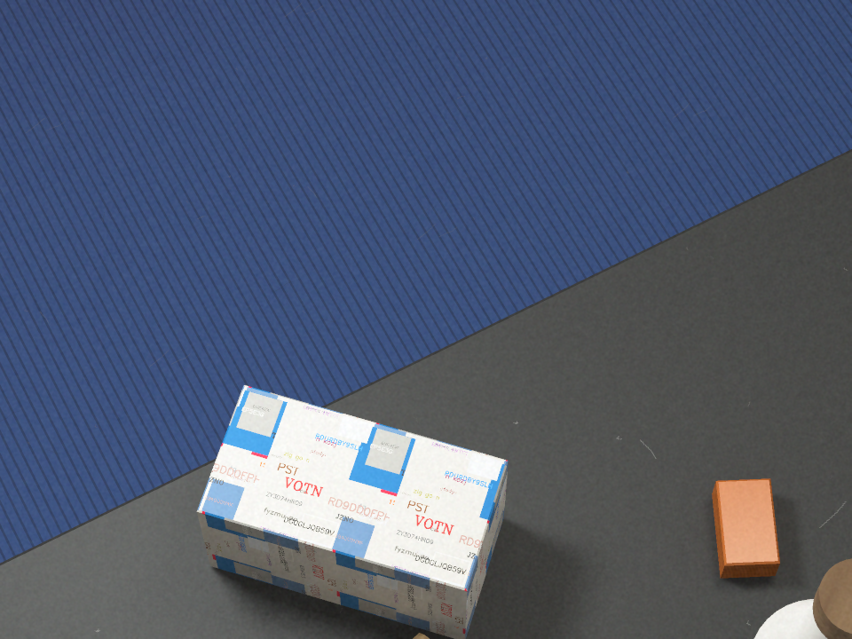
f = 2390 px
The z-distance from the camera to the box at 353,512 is 1.072m.
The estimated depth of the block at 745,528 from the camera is 1.127m.
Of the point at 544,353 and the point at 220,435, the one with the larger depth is the point at 220,435.
